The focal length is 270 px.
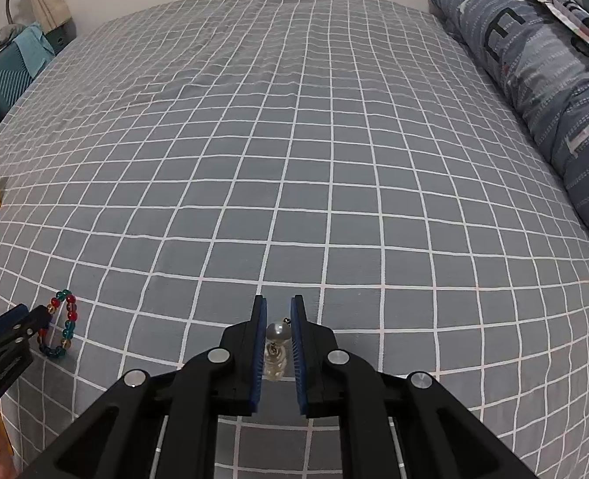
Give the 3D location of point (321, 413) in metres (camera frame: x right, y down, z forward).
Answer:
(0.008, 0.048, 0.063)

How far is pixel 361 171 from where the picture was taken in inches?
10.93

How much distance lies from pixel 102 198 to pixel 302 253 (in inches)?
9.42

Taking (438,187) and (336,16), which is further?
(336,16)

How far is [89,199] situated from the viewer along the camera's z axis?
0.826ft

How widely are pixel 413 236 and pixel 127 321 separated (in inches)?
10.32

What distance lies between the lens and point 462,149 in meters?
0.31

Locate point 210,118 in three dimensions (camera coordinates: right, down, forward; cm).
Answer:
(-11.3, -16.4, 32.7)

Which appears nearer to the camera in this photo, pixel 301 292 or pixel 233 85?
pixel 301 292

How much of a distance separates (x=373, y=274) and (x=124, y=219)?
0.25 m

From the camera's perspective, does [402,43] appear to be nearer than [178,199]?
No

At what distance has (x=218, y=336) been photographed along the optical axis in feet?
0.61

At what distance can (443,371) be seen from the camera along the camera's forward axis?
170 mm

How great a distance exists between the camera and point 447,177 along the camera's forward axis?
27.9 cm

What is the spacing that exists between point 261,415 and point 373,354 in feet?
0.30

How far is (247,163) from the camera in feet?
0.92

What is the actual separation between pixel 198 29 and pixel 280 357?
767 millimetres

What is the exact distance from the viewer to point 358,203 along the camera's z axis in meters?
0.25

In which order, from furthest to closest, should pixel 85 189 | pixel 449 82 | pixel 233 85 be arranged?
1. pixel 449 82
2. pixel 233 85
3. pixel 85 189

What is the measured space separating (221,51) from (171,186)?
1.267 feet

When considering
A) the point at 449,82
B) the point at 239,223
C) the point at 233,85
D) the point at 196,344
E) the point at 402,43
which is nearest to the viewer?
the point at 196,344

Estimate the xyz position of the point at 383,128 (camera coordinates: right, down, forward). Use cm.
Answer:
(12.0, -14.8, 32.6)

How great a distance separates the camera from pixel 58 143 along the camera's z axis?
1.052 feet
